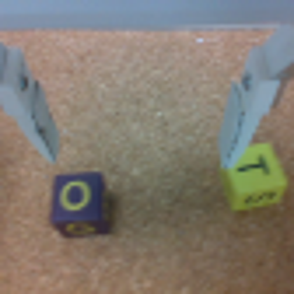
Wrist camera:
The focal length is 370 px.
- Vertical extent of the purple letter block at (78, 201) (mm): 35
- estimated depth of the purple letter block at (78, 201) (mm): 248
